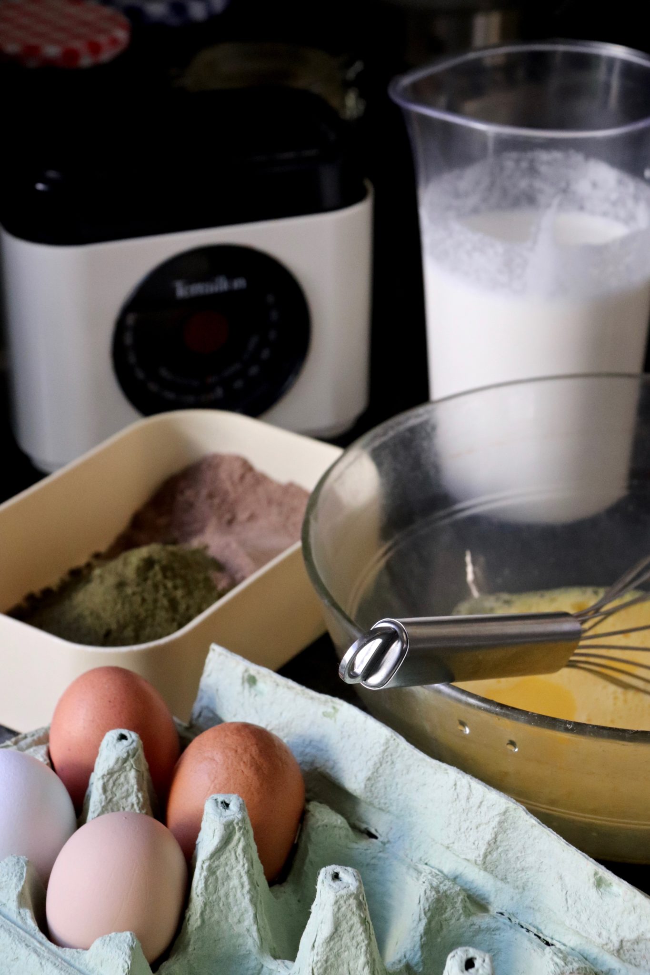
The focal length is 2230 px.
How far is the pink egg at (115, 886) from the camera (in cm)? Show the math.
Endpoints: (147, 815), (148, 962)
Actual size ≈ 6.2 cm
Size in the image = √((148 - 147)² + (962 - 815)²) = 147 px
Depth = focal length · actual size / size in the image = 2230 · 6.2 / 147 = 94.1 cm
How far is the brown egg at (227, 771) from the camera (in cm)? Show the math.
Endpoints: (224, 722), (188, 860)
Actual size ≈ 6.2 cm
Size in the image = √((224 - 188)² + (860 - 722)²) = 143 px
Depth = focal length · actual size / size in the image = 2230 · 6.2 / 143 = 96.7 cm
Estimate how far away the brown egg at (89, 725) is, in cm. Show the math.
Endpoints: (80, 675), (80, 809)
Actual size ≈ 6.0 cm
Size in the image = 809 - 675 = 134 px
Depth = focal length · actual size / size in the image = 2230 · 6.0 / 134 = 99.9 cm
